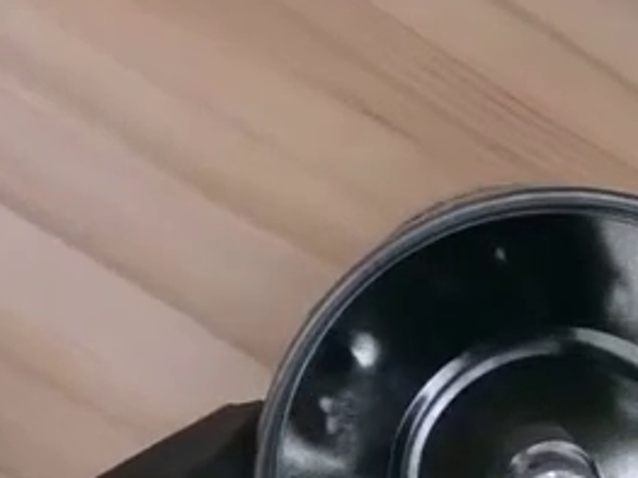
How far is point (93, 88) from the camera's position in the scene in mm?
184

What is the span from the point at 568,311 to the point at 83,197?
0.12 m

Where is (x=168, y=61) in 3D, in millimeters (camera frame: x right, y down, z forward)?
(-31, -38, 181)

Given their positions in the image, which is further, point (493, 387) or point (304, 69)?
point (304, 69)

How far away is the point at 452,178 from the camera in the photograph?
17.3cm

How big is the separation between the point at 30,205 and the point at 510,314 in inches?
4.98

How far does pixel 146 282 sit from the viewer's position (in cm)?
18.6

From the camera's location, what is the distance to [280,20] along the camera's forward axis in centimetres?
17.6

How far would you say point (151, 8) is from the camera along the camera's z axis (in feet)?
0.59

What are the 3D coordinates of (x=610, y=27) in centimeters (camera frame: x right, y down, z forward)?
(6.3, -4.6, 16.6)

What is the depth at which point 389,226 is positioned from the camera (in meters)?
0.18

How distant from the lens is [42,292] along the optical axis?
7.45 inches

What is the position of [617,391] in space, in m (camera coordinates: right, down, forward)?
(0.038, 0.019, 0.094)

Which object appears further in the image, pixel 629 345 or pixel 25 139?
pixel 25 139

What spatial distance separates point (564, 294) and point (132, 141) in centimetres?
11.6

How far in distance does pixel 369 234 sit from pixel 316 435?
0.269ft

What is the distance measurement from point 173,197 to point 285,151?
2.7cm

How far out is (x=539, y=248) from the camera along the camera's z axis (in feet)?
0.32

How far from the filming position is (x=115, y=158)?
0.18 meters

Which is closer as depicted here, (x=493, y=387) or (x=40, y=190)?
(x=493, y=387)

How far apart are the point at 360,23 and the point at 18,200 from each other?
8.5 cm
